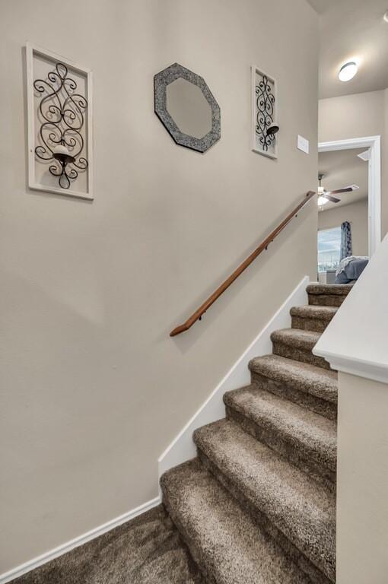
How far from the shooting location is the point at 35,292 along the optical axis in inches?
43.0

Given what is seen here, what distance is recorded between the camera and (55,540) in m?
1.13

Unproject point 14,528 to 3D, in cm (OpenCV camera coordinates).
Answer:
(-74, 98, 105)

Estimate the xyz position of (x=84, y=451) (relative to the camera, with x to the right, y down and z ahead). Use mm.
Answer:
(-521, 755, 1210)

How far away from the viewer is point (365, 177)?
5344 millimetres

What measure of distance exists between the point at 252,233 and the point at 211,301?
0.67 meters

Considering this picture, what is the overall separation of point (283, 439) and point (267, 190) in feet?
5.41

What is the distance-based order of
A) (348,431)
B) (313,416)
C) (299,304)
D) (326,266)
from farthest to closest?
(326,266) → (299,304) → (313,416) → (348,431)

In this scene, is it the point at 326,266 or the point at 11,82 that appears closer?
the point at 11,82

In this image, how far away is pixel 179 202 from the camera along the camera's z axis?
1490 millimetres

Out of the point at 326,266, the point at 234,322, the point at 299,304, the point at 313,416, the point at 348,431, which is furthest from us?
the point at 326,266

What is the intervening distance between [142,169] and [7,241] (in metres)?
0.73

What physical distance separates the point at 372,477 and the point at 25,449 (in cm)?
124

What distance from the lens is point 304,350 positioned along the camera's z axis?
5.52 ft

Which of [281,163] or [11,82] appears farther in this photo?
[281,163]

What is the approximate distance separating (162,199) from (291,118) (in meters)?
1.49

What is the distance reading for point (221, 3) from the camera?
64.8 inches

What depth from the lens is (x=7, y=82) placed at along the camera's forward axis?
101cm

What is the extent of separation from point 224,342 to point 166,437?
0.65 m

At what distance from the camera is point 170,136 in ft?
4.75

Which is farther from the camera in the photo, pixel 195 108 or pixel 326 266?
pixel 326 266

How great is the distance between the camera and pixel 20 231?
1057 mm

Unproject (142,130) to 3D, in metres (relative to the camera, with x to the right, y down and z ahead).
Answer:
(-0.27, -0.85, 1.35)
